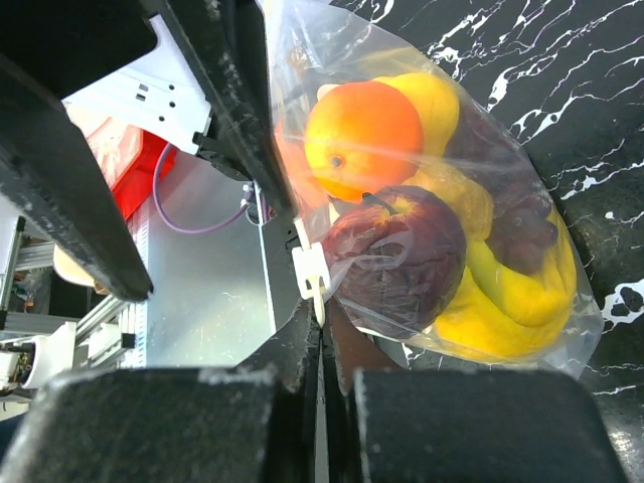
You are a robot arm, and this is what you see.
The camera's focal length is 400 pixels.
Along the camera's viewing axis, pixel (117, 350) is 0.741 m out.
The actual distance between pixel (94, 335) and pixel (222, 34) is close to 0.942 m.
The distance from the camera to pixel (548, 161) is 0.326 m.
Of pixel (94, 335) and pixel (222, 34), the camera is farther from pixel (94, 335).
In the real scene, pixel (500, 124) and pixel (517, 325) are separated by 0.224 m, point to point.
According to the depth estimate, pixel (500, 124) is 0.359 m from the camera.
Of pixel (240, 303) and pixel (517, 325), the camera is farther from pixel (240, 303).
